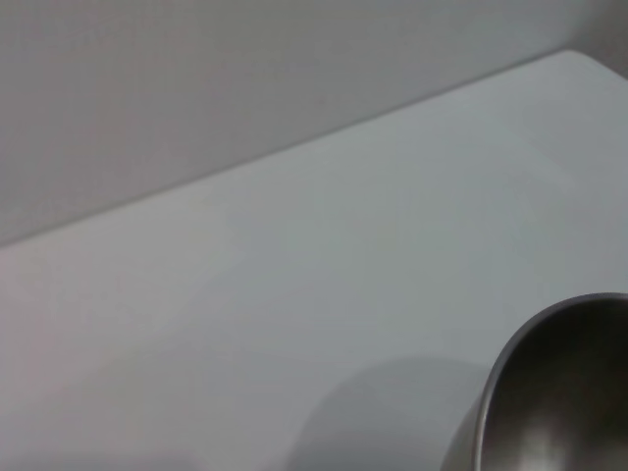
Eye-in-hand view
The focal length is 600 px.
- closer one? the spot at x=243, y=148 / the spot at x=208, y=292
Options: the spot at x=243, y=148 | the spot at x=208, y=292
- the spot at x=208, y=292
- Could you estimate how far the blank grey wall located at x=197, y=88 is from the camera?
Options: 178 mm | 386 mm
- 386 mm
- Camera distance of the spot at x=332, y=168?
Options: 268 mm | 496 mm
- 496 mm
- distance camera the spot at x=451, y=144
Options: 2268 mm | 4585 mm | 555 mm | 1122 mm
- 555 mm
